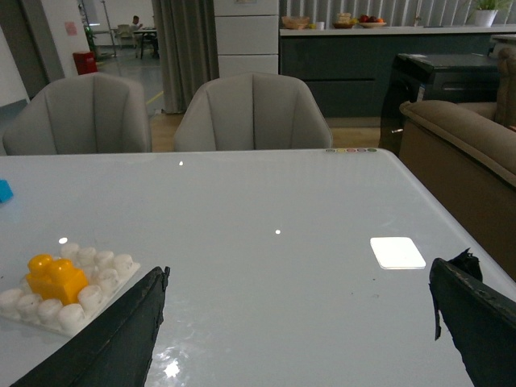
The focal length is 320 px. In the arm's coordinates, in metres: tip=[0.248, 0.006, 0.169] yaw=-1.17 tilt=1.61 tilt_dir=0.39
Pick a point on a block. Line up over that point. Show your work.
Block: at (56, 276)
Spot straight below the gripper: below the picture
Gap right in the picture ≈ -0.255 m
Gap up in the picture ≈ 0.214 m
Picture right, in the arm's axes = (cos(yaw), sin(yaw)) = (cos(-1.17), sin(-1.17)) = (0.390, -0.921)
Picture up, in the arm's axes = (-sin(yaw), cos(yaw)) = (0.921, 0.390)
Move = gap right × picture right + gap up × picture up = -0.255 × (0.390, -0.921) + 0.214 × (0.921, 0.390) = (0.098, 0.318) m
Goal = tip + move = (0.248, 0.006) + (0.098, 0.318) = (0.346, 0.324) m
Distance to move = √(0.098² + 0.318²) = 0.333 m
Lined up before moving (within 0.02 m)? 0.333 ≥ 0.02, so no
